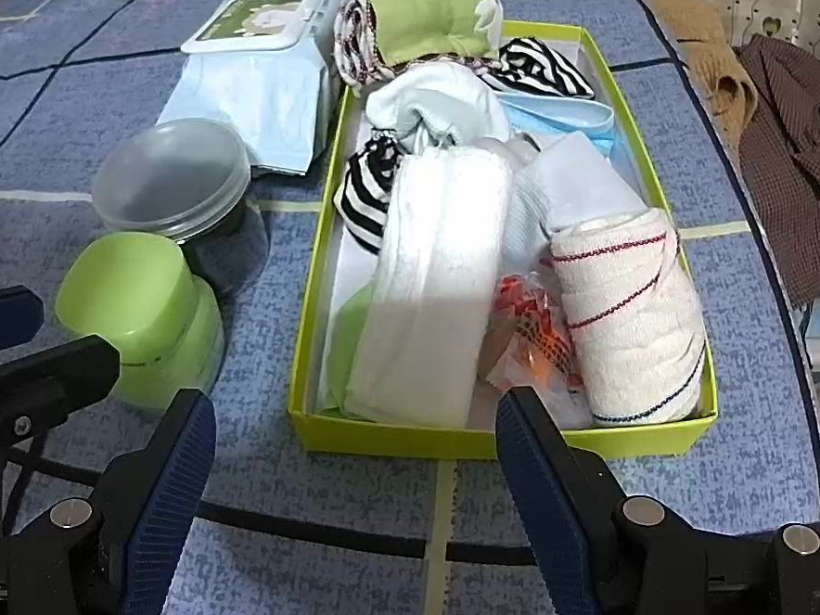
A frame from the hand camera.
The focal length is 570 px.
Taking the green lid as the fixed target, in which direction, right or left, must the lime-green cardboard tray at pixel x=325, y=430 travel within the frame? left
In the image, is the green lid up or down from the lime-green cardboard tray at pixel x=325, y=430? up
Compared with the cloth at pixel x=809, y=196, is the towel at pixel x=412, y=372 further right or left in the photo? left
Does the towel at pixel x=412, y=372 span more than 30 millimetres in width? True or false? true
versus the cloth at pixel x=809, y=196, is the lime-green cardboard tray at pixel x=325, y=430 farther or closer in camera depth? closer
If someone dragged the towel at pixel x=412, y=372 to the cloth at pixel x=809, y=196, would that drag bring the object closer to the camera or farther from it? farther
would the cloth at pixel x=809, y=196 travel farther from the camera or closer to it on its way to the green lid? closer
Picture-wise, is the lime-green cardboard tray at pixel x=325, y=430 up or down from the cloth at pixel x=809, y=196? down
